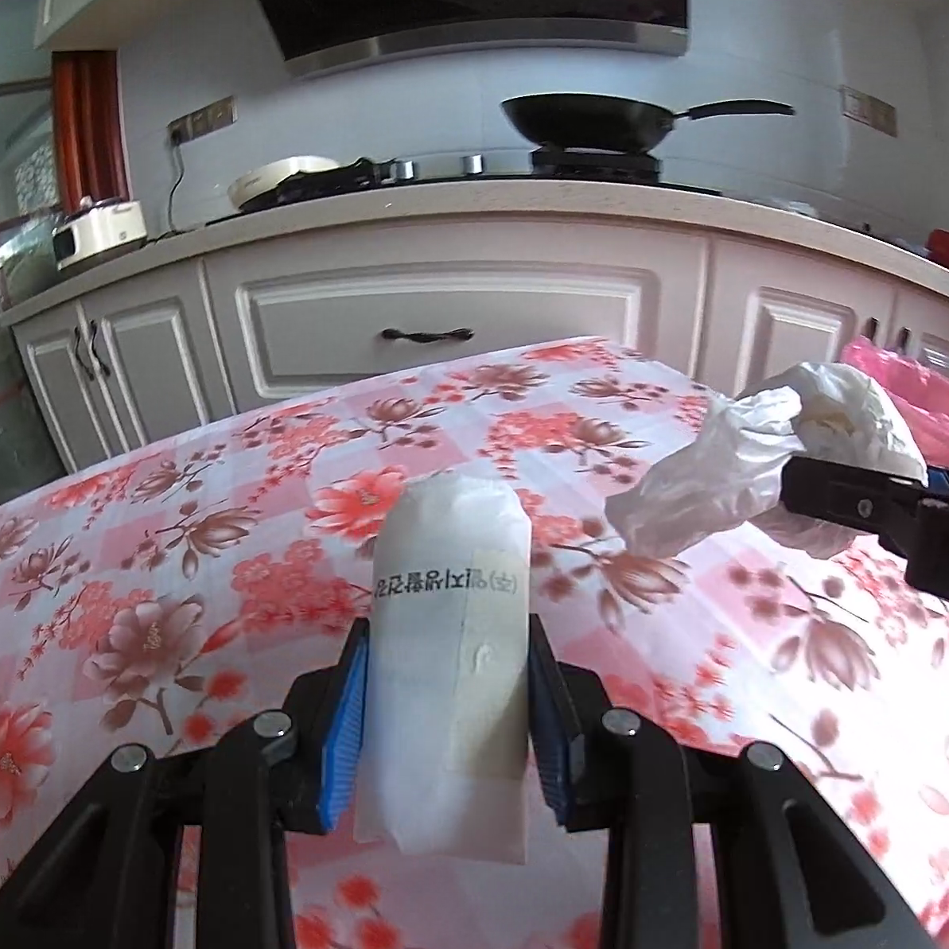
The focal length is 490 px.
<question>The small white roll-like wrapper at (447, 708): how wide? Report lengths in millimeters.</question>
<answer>35 millimeters.</answer>
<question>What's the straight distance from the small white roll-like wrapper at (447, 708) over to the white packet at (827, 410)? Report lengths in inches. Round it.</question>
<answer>6 inches.</answer>
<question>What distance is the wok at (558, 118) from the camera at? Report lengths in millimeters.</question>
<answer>568 millimeters.</answer>
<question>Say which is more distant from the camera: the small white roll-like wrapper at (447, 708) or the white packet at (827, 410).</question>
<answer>The white packet.</answer>
